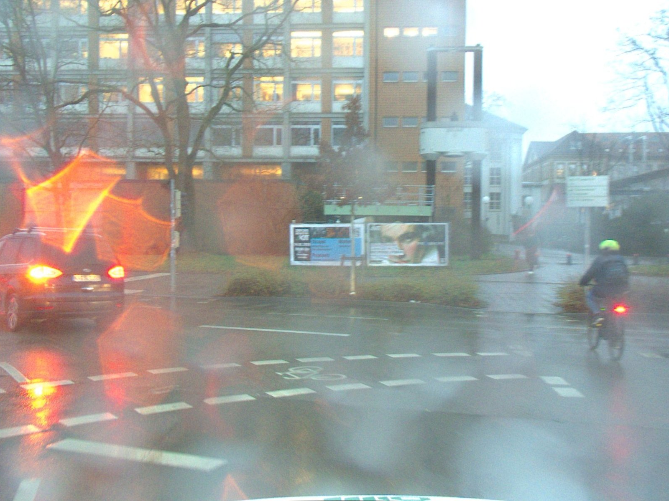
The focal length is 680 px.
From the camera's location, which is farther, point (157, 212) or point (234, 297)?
point (157, 212)

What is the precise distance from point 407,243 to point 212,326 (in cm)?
1642

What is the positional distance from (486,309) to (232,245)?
29.1m

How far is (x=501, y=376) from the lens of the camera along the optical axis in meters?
8.44

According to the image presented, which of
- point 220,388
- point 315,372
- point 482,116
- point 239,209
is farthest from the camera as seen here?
point 239,209

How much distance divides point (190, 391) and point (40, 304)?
16.9ft

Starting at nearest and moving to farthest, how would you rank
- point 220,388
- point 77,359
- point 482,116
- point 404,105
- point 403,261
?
point 220,388, point 77,359, point 403,261, point 482,116, point 404,105

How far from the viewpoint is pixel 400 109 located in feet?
186

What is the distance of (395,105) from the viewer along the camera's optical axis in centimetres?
5677

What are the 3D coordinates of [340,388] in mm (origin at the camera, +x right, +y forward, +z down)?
(72, 7614, 1484)

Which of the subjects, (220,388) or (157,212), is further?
(157,212)

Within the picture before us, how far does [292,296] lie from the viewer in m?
19.9

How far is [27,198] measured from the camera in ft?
154

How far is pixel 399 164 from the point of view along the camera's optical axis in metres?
56.9

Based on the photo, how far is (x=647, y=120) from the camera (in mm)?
47980

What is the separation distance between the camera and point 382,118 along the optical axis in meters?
56.9

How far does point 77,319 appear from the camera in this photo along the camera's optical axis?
1139cm

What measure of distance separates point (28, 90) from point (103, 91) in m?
3.98

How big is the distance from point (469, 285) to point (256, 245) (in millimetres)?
27819

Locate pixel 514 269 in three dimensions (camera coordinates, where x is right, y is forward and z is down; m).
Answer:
(7.64, 28.63, 0.79)

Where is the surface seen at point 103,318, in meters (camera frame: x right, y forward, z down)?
(-4.03, 11.87, 1.14)

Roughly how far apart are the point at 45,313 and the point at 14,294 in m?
0.60
